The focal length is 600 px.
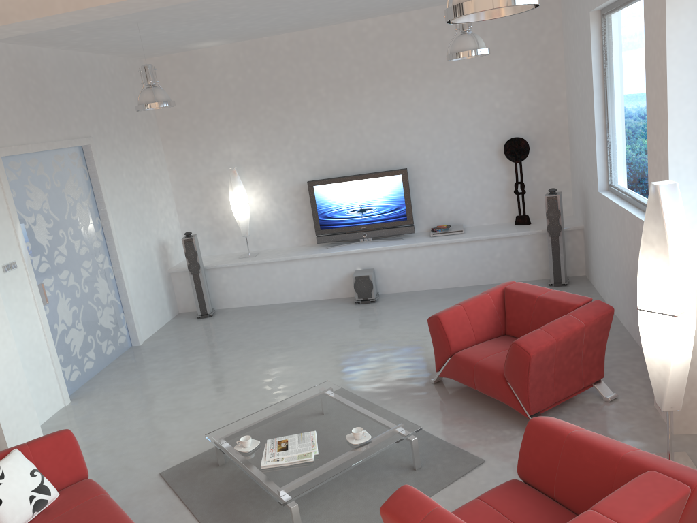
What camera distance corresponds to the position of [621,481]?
2.74 m

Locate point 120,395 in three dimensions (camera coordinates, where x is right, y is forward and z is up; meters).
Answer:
(-2.30, 6.07, -1.35)

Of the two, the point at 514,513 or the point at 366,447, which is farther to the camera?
the point at 366,447

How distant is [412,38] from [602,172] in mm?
2986

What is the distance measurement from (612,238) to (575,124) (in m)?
1.87

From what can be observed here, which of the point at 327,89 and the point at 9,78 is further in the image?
the point at 327,89

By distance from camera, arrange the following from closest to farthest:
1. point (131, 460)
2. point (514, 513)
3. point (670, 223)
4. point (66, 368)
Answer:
1. point (514, 513)
2. point (670, 223)
3. point (131, 460)
4. point (66, 368)

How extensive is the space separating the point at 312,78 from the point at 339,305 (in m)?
3.03

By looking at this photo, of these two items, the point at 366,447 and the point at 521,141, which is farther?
the point at 521,141

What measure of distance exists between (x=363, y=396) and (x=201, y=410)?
1.48 m

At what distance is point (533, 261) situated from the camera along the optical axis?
299 inches

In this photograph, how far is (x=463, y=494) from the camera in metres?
3.78

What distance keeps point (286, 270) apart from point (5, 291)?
3.56 metres

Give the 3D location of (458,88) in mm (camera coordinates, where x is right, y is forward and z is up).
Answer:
(1414, 7767, 2229)

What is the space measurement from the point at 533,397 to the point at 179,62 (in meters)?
6.51

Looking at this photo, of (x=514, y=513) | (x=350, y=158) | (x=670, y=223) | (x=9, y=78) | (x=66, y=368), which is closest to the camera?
(x=514, y=513)

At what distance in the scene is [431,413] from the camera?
481 centimetres

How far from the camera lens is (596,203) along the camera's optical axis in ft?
21.4

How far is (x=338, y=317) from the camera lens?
7.38 meters

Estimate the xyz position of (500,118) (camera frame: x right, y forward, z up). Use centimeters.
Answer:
(196, 779, 185)

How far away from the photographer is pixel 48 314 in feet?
19.9

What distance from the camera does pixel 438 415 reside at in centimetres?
477

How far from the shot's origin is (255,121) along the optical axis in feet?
27.2
